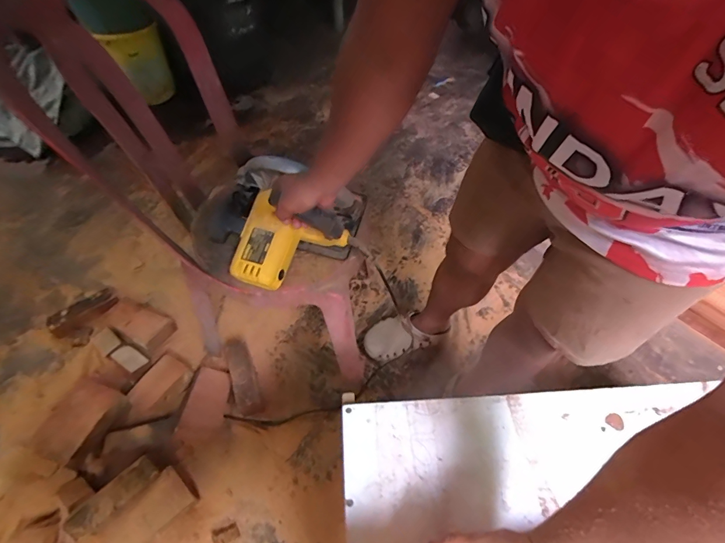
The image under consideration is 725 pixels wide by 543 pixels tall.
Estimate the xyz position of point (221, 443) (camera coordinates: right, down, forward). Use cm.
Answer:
(-37.9, 46.6, 101.9)

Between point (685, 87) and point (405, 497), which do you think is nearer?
point (685, 87)

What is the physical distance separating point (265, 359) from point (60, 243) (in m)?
1.112

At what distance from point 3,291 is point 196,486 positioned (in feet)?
3.132

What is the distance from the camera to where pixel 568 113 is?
236 mm

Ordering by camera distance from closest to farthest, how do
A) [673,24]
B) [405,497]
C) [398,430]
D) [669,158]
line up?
1. [673,24]
2. [669,158]
3. [405,497]
4. [398,430]

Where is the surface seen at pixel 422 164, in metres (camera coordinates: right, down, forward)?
(0.284, -0.505, 1.782)

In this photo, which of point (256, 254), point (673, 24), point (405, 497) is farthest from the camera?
point (256, 254)

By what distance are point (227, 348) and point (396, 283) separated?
0.603 metres

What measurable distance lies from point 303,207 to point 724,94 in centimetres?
51.4

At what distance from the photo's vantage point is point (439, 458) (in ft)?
1.677

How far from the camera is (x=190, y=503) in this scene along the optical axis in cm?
90.0

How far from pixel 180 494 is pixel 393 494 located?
0.653 meters

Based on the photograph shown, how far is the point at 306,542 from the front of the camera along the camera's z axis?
876 mm

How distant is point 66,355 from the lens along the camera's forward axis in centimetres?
115.8

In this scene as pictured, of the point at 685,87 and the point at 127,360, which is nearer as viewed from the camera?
the point at 685,87

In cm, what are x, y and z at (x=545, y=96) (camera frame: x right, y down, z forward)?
(12.0, -11.5, 24.8)

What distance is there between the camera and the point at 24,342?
1193 millimetres

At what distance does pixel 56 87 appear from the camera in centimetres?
194.2

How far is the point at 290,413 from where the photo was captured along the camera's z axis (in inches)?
41.50

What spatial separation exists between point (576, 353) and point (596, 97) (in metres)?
0.489

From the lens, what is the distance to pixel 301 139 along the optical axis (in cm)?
192.3

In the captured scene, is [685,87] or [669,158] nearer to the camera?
[685,87]
